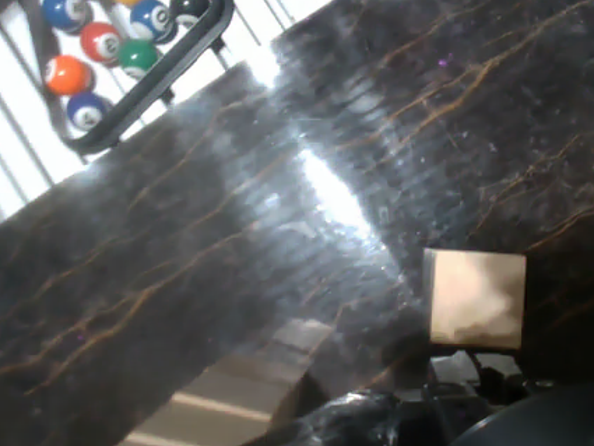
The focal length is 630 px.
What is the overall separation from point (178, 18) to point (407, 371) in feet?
0.855

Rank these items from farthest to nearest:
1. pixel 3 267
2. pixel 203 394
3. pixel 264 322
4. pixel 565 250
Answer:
pixel 3 267, pixel 264 322, pixel 565 250, pixel 203 394

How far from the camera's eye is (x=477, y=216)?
1.256 feet

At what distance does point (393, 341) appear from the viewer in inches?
15.34

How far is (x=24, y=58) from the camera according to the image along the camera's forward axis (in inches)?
17.18

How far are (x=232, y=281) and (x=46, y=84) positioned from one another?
168mm

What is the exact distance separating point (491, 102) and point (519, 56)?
0.108 feet

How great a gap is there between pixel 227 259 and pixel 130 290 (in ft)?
0.214

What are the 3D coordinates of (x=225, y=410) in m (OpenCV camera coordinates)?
(-0.033, 0.088, 0.301)

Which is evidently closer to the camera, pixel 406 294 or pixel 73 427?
pixel 406 294

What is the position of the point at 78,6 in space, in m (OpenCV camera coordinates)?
(-0.134, -0.134, 0.412)

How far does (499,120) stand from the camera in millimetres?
382

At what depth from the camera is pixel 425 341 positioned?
38.6 centimetres

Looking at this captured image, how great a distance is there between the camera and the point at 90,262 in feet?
1.385

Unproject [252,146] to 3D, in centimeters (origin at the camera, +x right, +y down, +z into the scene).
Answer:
(-2.8, -4.9, 40.7)

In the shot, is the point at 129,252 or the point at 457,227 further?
the point at 129,252

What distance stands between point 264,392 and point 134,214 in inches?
6.00

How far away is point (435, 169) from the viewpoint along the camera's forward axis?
15.26 inches

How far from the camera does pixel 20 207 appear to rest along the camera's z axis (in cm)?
43.5

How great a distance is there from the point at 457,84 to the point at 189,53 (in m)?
0.171

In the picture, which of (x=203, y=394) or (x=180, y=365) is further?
(x=180, y=365)

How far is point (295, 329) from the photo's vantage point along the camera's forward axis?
1.313 feet

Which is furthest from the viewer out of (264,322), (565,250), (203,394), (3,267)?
(3,267)
